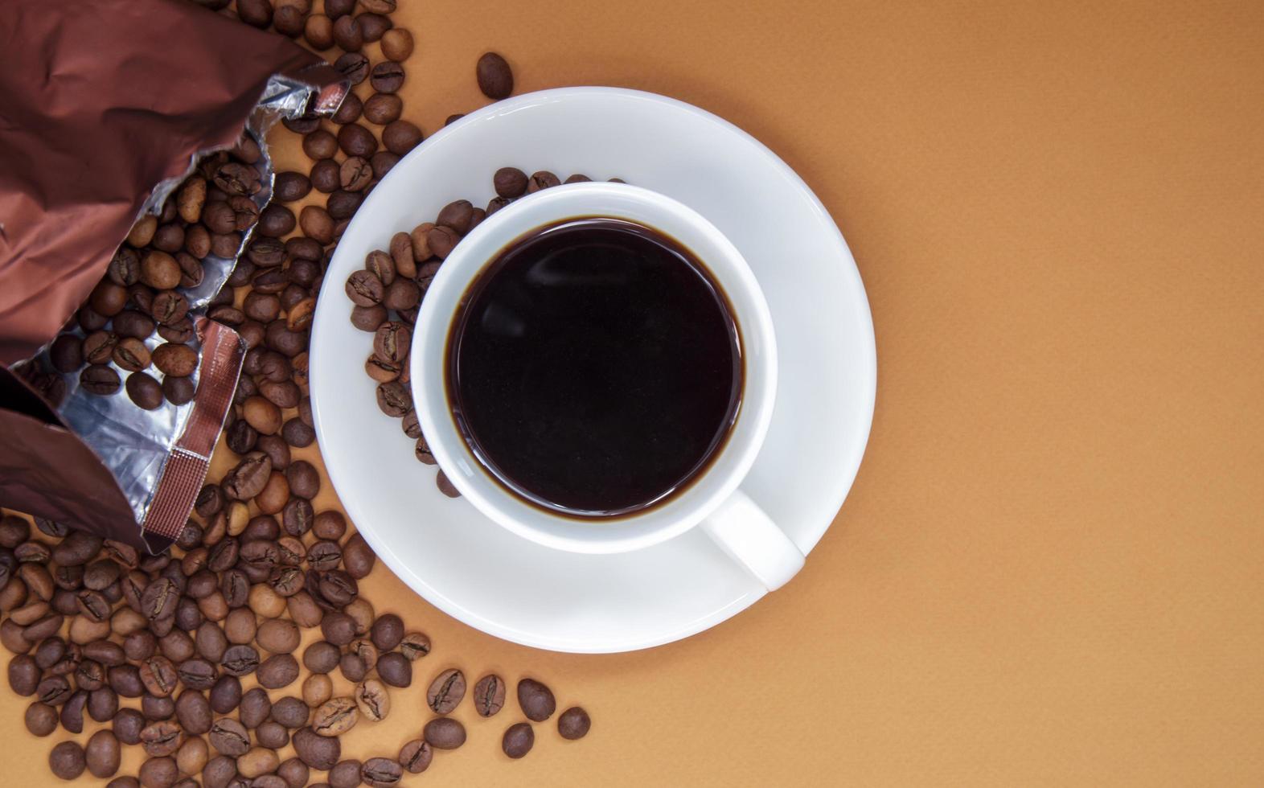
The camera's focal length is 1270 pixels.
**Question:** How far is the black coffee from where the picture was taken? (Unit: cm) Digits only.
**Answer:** 32.8

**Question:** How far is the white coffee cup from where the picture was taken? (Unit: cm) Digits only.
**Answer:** 30.9

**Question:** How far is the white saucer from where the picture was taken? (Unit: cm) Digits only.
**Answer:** 33.1

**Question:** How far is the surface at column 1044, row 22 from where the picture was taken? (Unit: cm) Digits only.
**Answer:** 38.1

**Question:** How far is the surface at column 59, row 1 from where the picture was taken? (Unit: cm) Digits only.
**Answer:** 32.3

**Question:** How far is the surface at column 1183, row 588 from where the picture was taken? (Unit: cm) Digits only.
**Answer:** 39.3

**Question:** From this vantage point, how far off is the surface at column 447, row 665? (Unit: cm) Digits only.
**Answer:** 38.3

